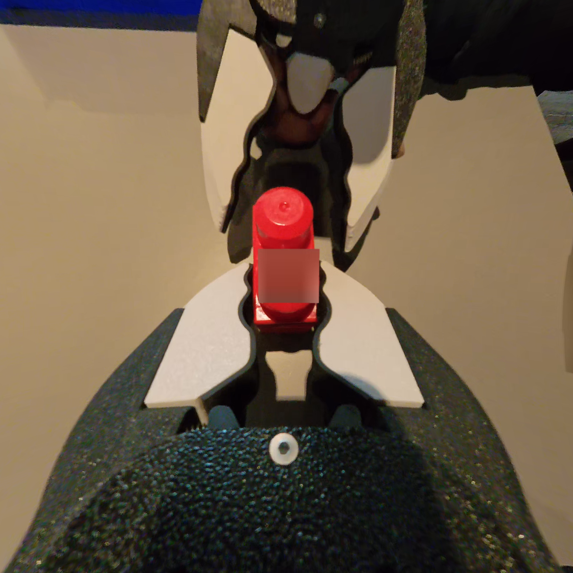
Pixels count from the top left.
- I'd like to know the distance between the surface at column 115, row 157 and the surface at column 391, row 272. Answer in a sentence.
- The 3D distance between the surface at column 115, row 157 and the surface at column 391, row 272 comes to 9.6 inches.
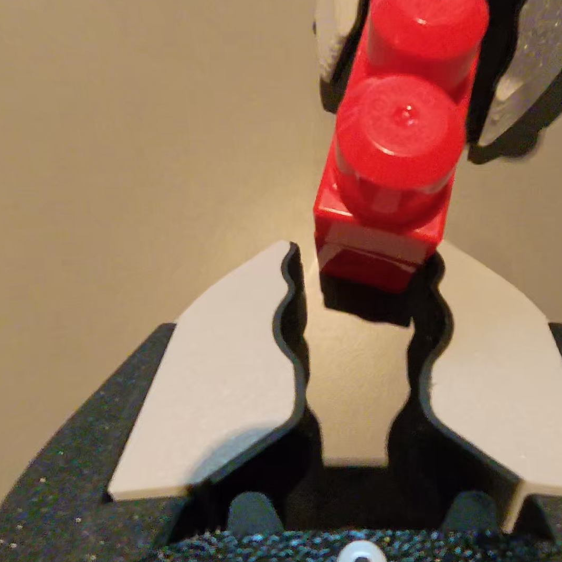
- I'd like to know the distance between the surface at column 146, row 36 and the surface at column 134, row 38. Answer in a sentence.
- The 3D distance between the surface at column 146, row 36 and the surface at column 134, row 38 comes to 0.2 inches.
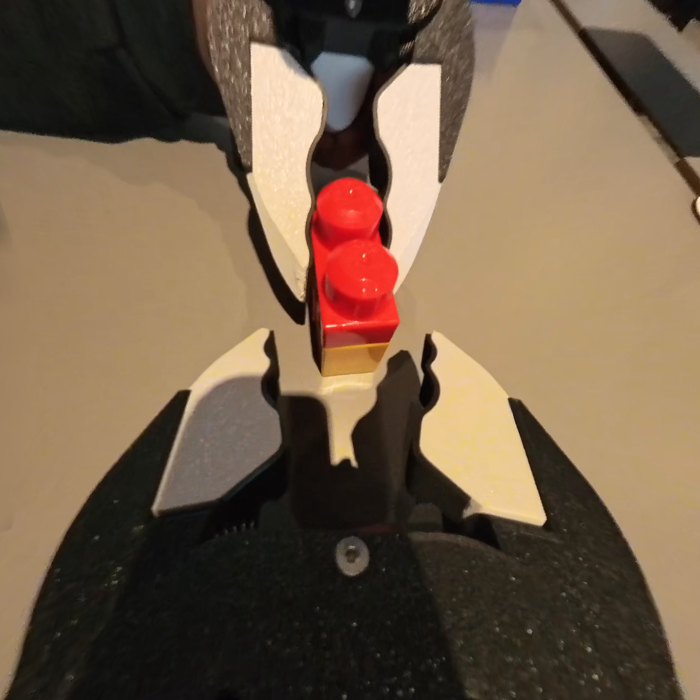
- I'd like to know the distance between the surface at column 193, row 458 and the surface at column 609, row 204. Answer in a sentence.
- The 3D distance between the surface at column 193, row 458 and the surface at column 609, row 204 comes to 13.7 inches.
